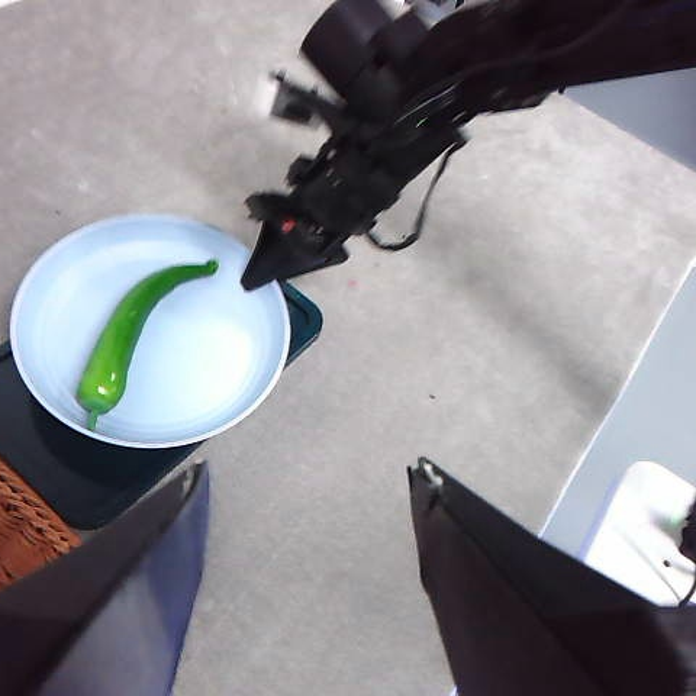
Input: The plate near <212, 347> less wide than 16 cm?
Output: No
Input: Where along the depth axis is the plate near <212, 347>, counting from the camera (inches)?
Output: Looks like 21.3 in.
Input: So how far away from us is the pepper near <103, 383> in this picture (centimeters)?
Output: 46.9 cm or so.
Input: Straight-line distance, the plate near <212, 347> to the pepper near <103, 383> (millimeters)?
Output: Close to 101 mm.
